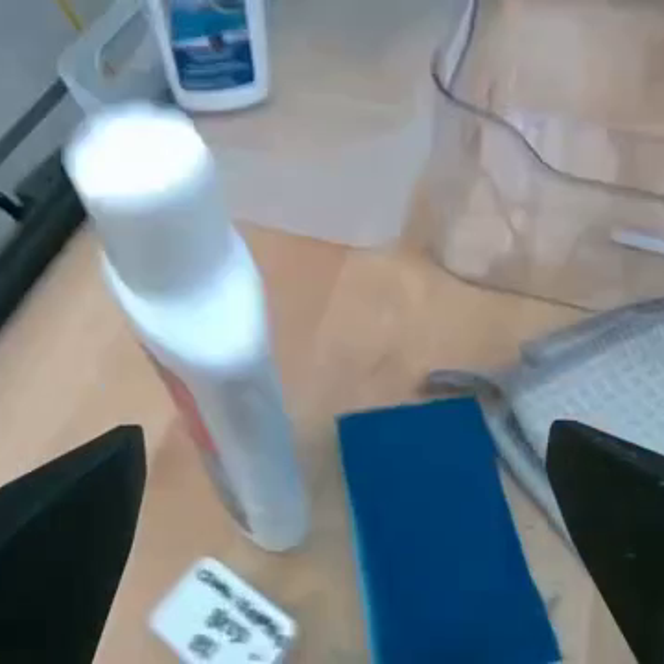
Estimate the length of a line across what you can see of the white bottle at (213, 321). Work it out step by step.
Physical size ≈ 2.8 cm
Edge pixels: (146, 349), (264, 301)
Size in pixels = sqrt((264 - 146)^2 + (349 - 301)^2) = 127 px
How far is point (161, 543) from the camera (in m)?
0.250
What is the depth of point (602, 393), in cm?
24.8
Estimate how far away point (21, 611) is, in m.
0.067
